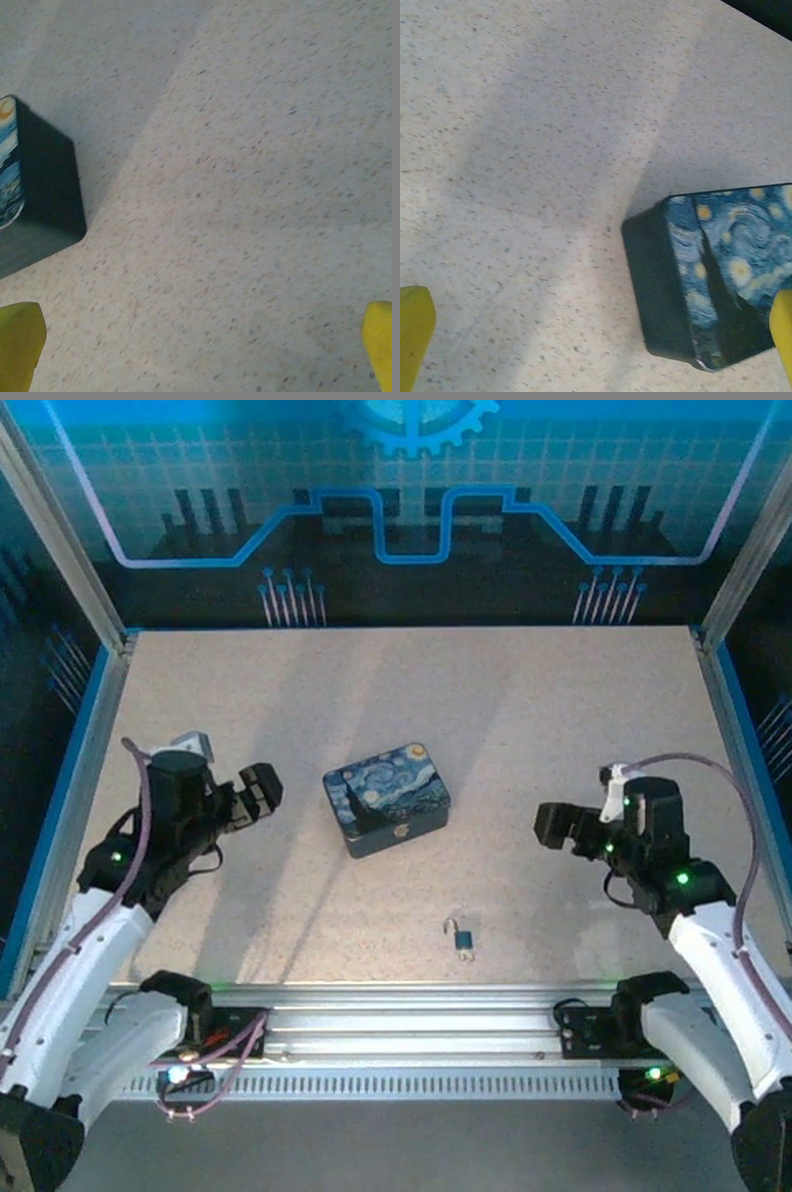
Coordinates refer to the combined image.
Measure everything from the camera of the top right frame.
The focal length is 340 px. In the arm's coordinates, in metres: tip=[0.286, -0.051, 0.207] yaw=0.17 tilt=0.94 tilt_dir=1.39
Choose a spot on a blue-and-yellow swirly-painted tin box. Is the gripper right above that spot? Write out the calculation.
Blue-and-yellow swirly-painted tin box: at (737, 269)
Where the gripper would land: (490, 313)
Gap right in the picture ~ 0.175 m
Gap up in the picture ~ 0.035 m
Picture right, in the arm's axes = (cos(yaw), sin(yaw)) = (cos(0.17), sin(0.17)) = (0.986, 0.169)
Picture up, in the arm's axes = (-sin(yaw), cos(yaw)) = (-0.169, 0.986)
Move = gap right * picture right + gap up * picture up = 0.175 * (0.986, 0.169) + 0.035 * (-0.169, 0.986) = (0.167, 0.064) m
Goal = tip + move = (0.286, -0.051) + (0.167, 0.064) = (0.453, 0.013) m
Distance to move = sqrt(0.167**2 + 0.064**2) = 0.179 m
Lined up (within 0.02 m)? 0.179 >= 0.02, so no
